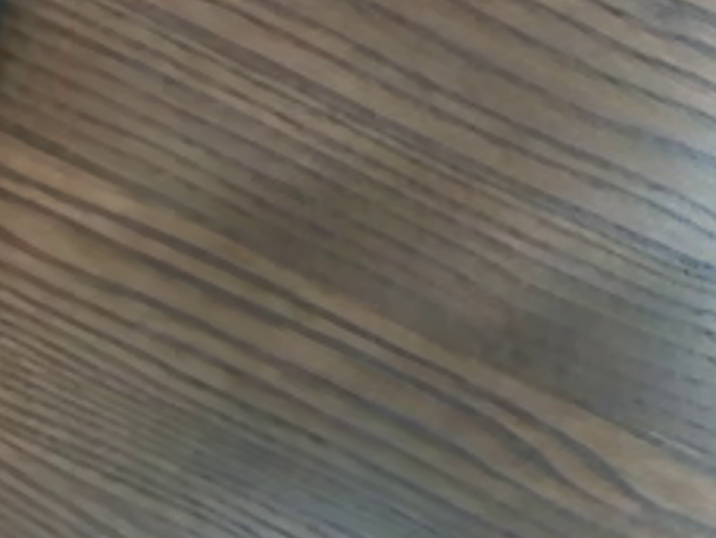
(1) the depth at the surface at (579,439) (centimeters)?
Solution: approximately 22.4 cm
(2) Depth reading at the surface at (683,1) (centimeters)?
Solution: approximately 21.3 cm
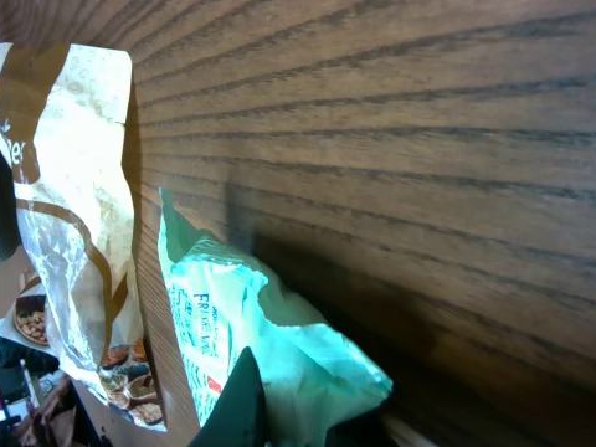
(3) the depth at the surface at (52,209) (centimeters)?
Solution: approximately 19.3 cm
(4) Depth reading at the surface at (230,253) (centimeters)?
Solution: approximately 9.4 cm
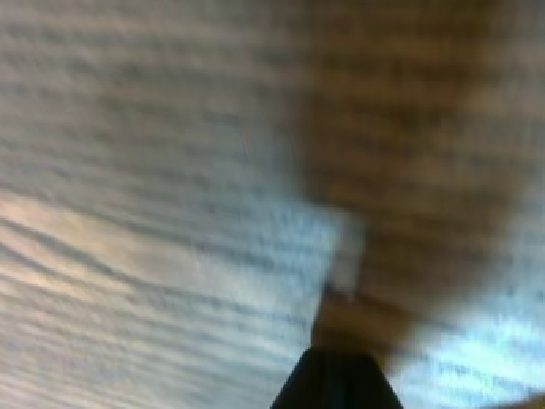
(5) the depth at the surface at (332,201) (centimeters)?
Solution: approximately 7.7 cm
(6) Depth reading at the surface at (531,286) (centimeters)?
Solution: approximately 7.4 cm
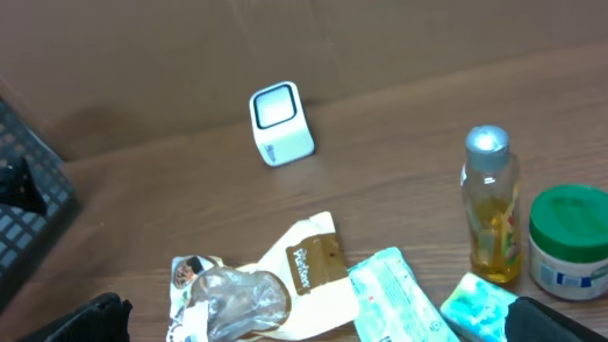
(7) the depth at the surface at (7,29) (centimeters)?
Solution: approximately 81.7 cm
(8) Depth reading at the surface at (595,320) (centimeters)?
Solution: approximately 29.7 cm
